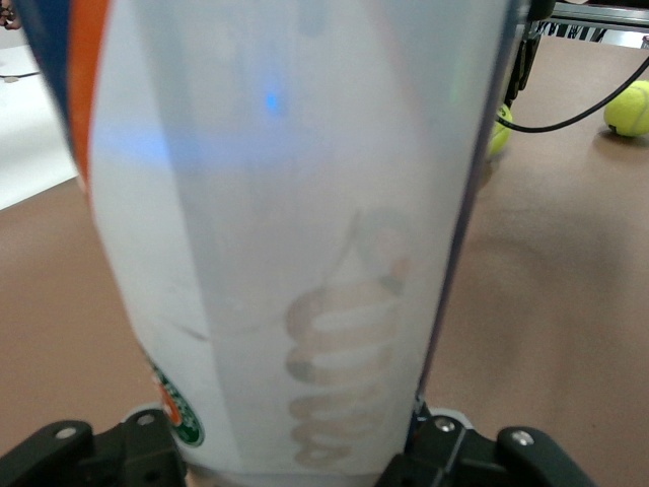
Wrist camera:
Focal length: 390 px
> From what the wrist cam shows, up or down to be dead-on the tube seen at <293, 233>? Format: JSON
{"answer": "up"}
